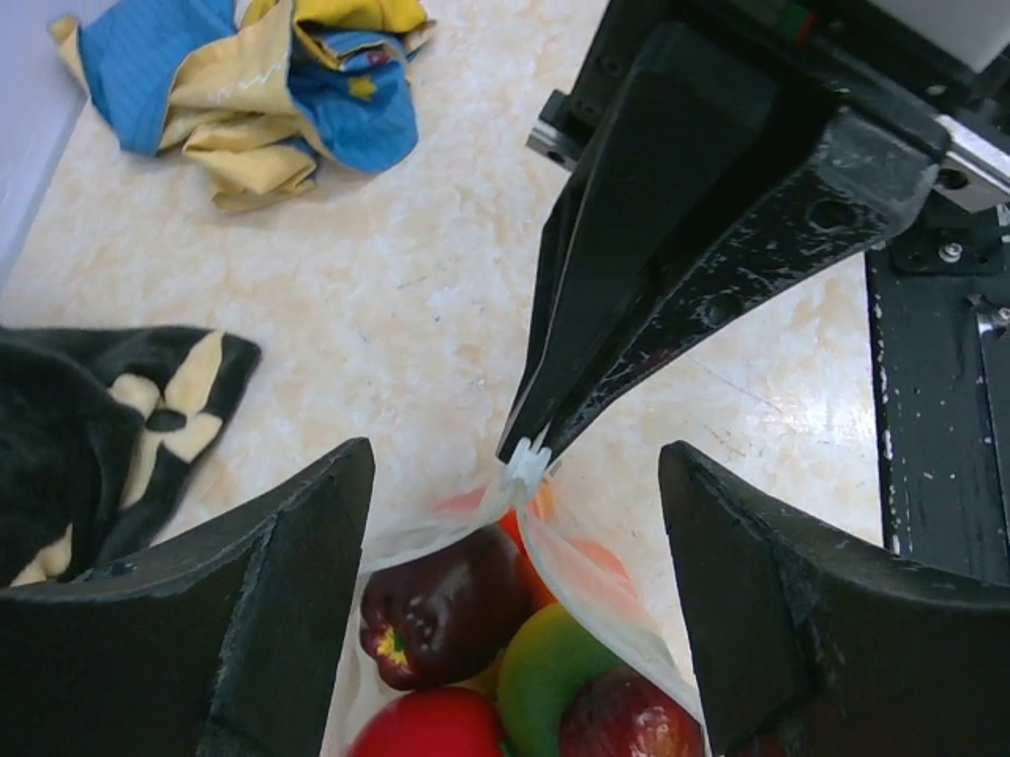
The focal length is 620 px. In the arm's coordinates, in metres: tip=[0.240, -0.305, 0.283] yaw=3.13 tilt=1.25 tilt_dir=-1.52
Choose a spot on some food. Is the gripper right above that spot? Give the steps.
Food: pixel (439, 614)
Spot straight below the gripper: (527, 470)
Error right in the image ≈ -0.058 m
Error up in the image ≈ -0.034 m
Image right, in the arm's axes = (cos(yaw), sin(yaw)) = (cos(3.13), sin(3.13)) = (-1.000, 0.012)
Image up, in the arm's axes = (-sin(yaw), cos(yaw)) = (-0.012, -1.000)
Move = error right × image right + error up × image up = -0.058 × (-1.000, 0.012) + (-0.034) × (-0.012, -1.000) = (0.058, 0.033) m
New position = tip + move = (0.240, -0.305) + (0.058, 0.033) = (0.298, -0.272) m
Length of the move = √(0.058² + 0.033²) = 0.067 m
Lined up (within 0.02 m)? 0.067 ≥ 0.02, so no
